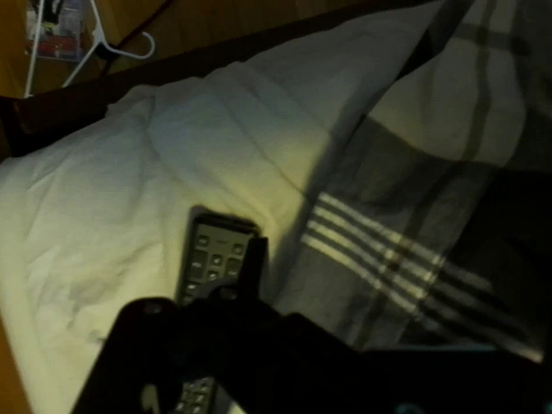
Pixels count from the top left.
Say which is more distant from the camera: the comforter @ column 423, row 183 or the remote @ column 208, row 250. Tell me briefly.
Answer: It's the remote.
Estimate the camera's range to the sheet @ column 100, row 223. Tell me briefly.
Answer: The sheet @ column 100, row 223 sits about 33.9 cm away.
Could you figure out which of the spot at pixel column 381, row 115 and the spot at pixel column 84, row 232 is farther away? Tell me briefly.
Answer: Probably the spot at pixel column 84, row 232.
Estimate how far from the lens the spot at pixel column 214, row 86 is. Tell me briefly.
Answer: Approximately 33.9 cm.
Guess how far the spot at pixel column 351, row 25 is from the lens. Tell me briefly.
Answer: Around 36.3 cm.
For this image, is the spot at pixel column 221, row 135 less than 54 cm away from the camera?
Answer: yes
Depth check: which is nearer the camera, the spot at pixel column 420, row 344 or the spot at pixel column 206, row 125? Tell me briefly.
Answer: It's the spot at pixel column 420, row 344.
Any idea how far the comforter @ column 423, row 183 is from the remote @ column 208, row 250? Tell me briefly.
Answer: Straight line: 16.0 cm.
